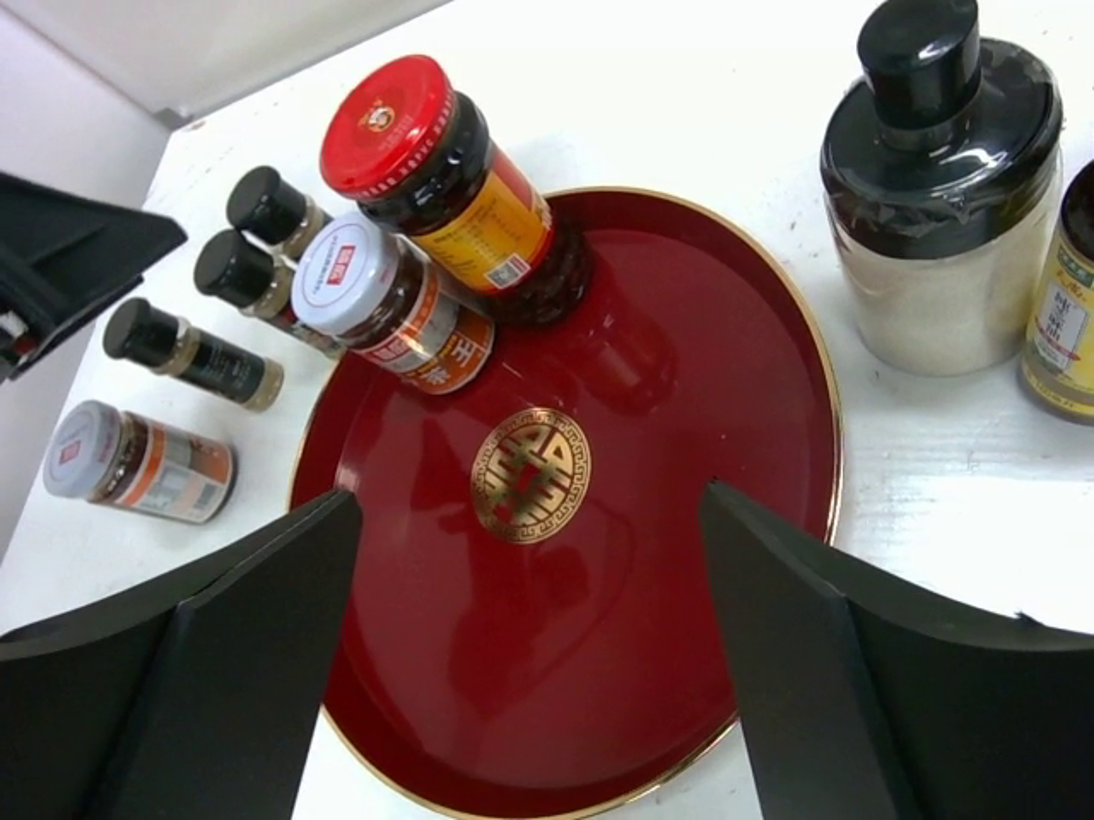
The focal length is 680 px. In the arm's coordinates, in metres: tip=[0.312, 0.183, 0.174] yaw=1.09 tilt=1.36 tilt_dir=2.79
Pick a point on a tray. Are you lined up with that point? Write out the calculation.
Tray: pixel (530, 670)
Where the gripper would land if it went straight down: (737, 606)
Error right in the image ≈ -0.096 m
Error up in the image ≈ -0.017 m
Image right, in the arm's axes = (cos(yaw), sin(yaw)) = (cos(1.09), sin(1.09)) = (0.462, 0.887)
Image up, in the arm's axes = (-sin(yaw), cos(yaw)) = (-0.887, 0.462)
Move = error right · image right + error up · image up = -0.096 · (0.462, 0.887) + (-0.017) · (-0.887, 0.462) = (-0.029, -0.093) m
Target = tip + move = (0.312, 0.183) + (-0.029, -0.093) = (0.283, 0.090) m
Length of the move = √((-0.029)² + (-0.093)²) = 0.097 m
Lined up (within 0.02 m)? 0.097 ≥ 0.02, so no
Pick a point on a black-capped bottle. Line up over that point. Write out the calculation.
Black-capped bottle: pixel (149, 337)
Where the gripper would land if it went straight down: (737, 606)
Error right in the image ≈ -0.301 m
Error up in the image ≈ 0.173 m
Image right, in the arm's axes = (cos(yaw), sin(yaw)) = (cos(1.09), sin(1.09)) = (0.462, 0.887)
Image up, in the arm's axes = (-sin(yaw), cos(yaw)) = (-0.887, 0.462)
Move = error right · image right + error up · image up = -0.301 · (0.462, 0.887) + 0.173 · (-0.887, 0.462) = (-0.293, -0.187) m
Target = tip + move = (0.312, 0.183) + (-0.293, -0.187) = (0.019, -0.004) m
Length of the move = √((-0.293)² + (-0.187)²) = 0.348 m
Lined up to begin with (within 0.02 m)? 0.348 ≥ 0.02, so no
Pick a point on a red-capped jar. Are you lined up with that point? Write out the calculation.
Red-capped jar: pixel (412, 152)
Where the gripper would land if it went straight down: (737, 606)
Error right in the image ≈ -0.059 m
Error up in the image ≈ 0.153 m
Image right, in the arm's axes = (cos(yaw), sin(yaw)) = (cos(1.09), sin(1.09)) = (0.462, 0.887)
Image up, in the arm's axes = (-sin(yaw), cos(yaw)) = (-0.887, 0.462)
Move = error right · image right + error up · image up = -0.059 · (0.462, 0.887) + 0.153 · (-0.887, 0.462) = (-0.163, 0.018) m
Target = tip + move = (0.312, 0.183) + (-0.163, 0.018) = (0.149, 0.201) m
Length of the move = √((-0.163)² + 0.018²) = 0.164 m
Lined up (within 0.02 m)? 0.164 ≥ 0.02, so no
